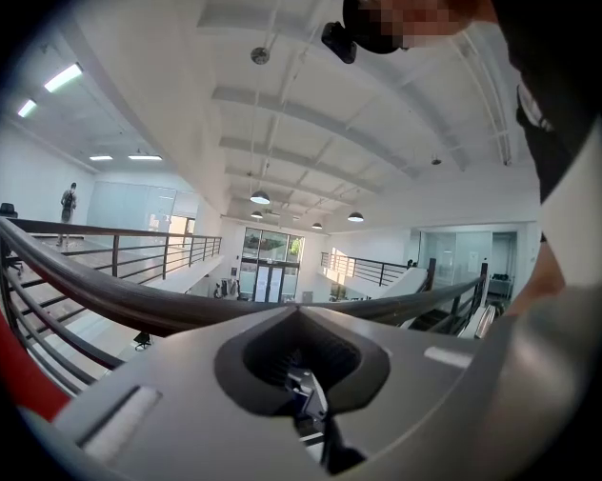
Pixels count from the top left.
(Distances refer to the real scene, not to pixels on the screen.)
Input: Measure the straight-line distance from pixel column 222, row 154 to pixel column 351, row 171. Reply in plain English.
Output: Around 3.83 metres.
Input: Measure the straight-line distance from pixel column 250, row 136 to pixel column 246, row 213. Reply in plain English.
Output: Around 4.16 metres.
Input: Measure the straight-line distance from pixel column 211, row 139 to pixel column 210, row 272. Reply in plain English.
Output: Around 5.91 metres.
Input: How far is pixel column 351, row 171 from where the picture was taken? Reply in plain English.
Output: I'd say 4.02 metres.
